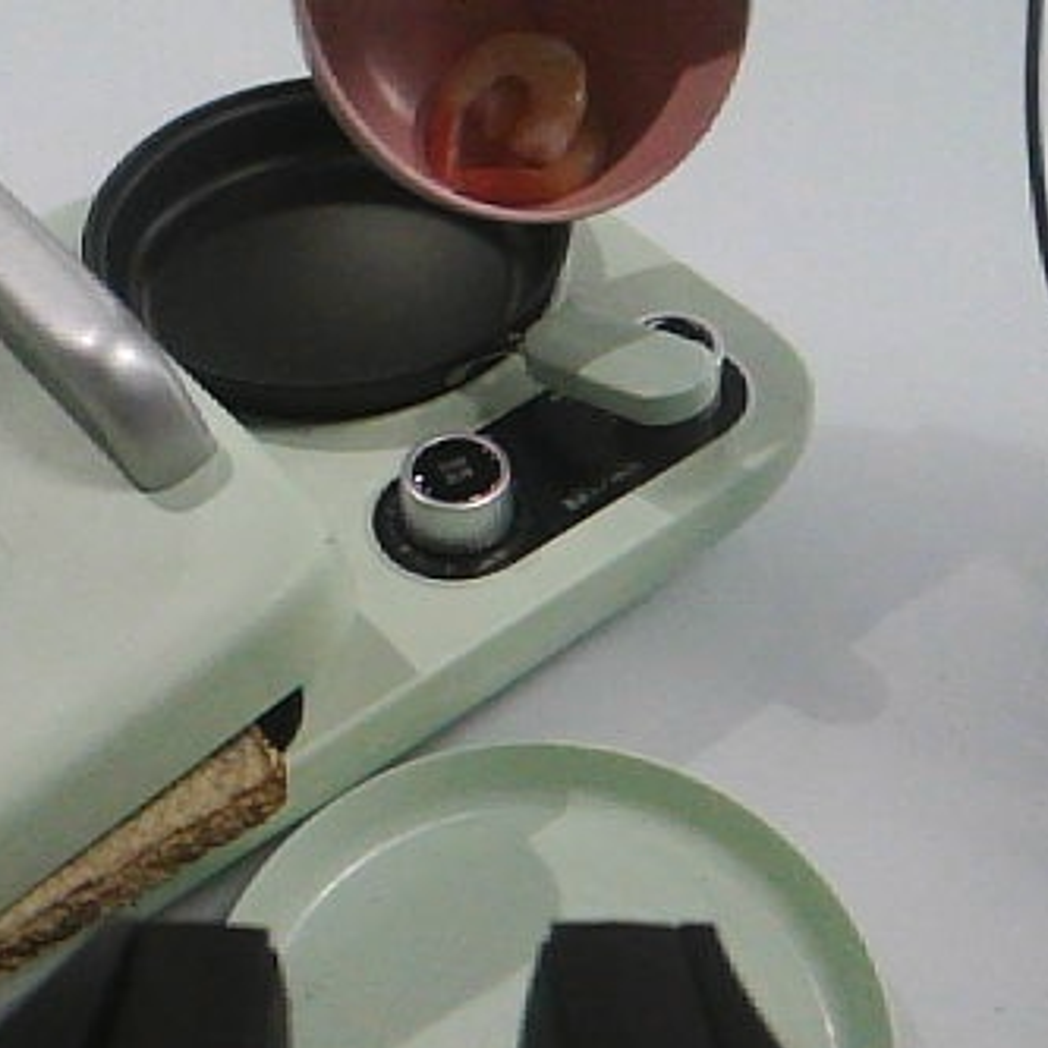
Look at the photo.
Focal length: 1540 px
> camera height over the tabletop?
The camera is at 16.1 inches.
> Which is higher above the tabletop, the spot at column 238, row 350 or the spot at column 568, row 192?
The spot at column 568, row 192 is higher.
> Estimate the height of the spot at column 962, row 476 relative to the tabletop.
It's 0.0 inches up.
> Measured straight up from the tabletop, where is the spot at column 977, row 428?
It's 0.0 inches up.
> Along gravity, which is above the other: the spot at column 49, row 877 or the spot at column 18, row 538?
It's the spot at column 18, row 538.
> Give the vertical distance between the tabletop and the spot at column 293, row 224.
Its height is 2.1 inches.
